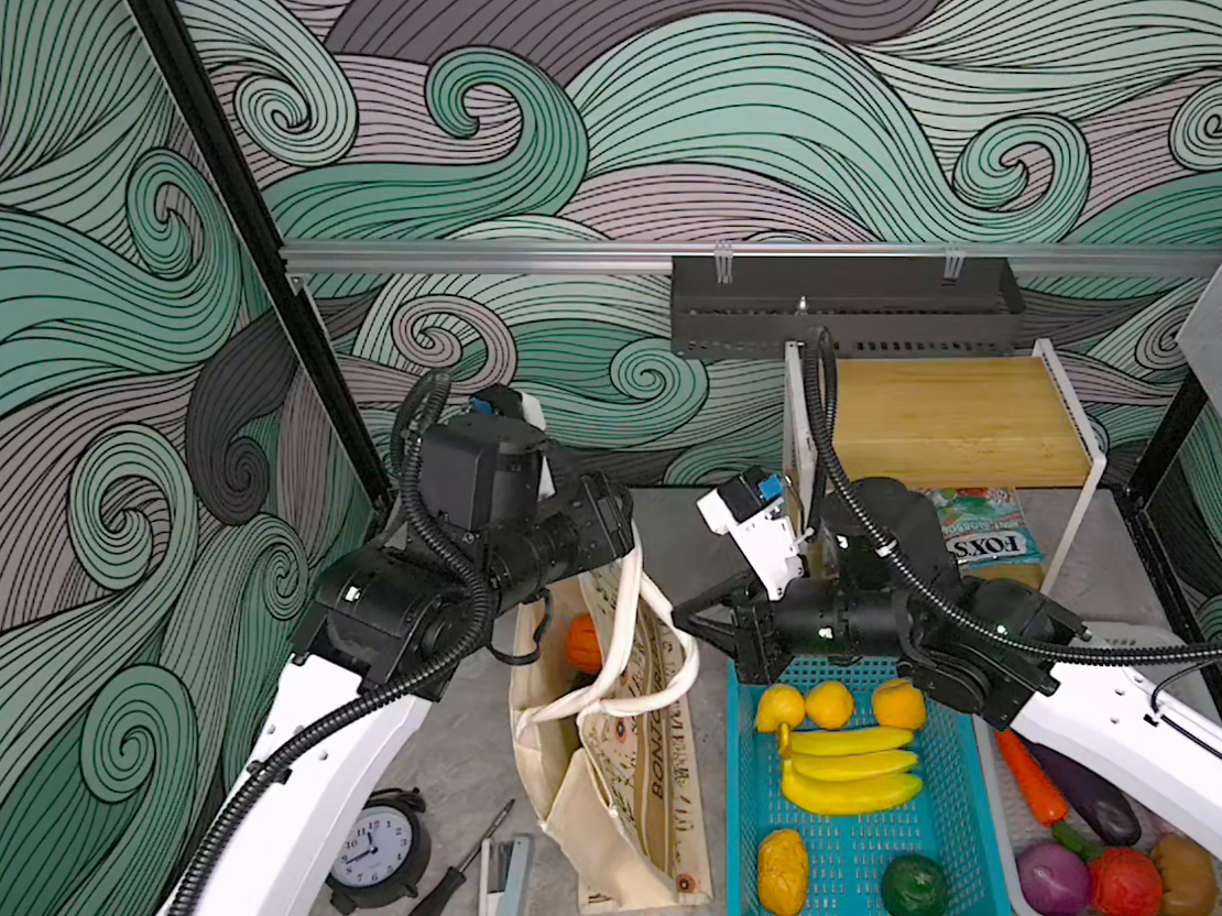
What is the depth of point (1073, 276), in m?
1.01
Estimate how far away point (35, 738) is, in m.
0.66
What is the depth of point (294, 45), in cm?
80.7
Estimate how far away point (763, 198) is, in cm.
92.7
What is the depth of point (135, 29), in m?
0.77
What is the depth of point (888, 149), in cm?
88.9
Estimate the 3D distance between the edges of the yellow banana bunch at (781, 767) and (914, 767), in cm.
15.1
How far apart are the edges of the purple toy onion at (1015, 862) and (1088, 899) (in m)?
0.07
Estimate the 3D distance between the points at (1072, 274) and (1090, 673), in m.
0.73
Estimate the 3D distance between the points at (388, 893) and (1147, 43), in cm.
116.6
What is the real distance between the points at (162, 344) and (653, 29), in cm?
58.5
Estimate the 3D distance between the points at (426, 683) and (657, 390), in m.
0.80
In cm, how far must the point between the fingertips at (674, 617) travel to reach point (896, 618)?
19.3
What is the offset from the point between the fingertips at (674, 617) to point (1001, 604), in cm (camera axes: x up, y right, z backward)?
1.9, 21.1, 15.2
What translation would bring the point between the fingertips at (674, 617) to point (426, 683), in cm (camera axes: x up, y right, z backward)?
-1.5, -11.0, 24.0
